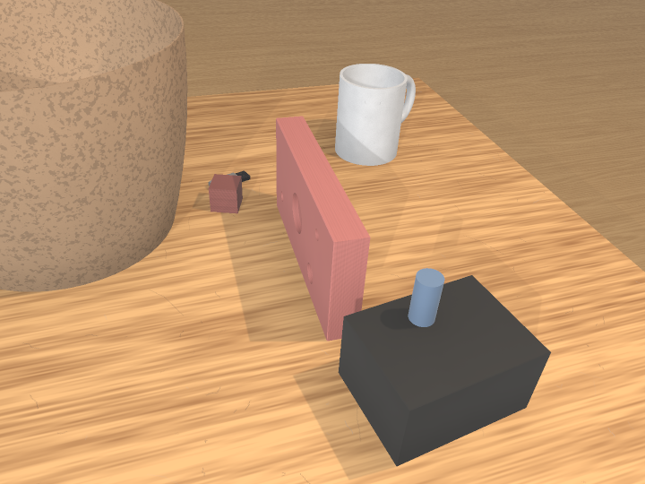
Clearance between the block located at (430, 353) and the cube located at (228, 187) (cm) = 20
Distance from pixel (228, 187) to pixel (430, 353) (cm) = 26
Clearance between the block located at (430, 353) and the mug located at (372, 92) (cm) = 24
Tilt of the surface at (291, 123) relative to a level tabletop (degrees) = 0
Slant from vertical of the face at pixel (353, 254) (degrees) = 0
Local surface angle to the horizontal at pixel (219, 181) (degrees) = 0
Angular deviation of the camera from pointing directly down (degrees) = 52
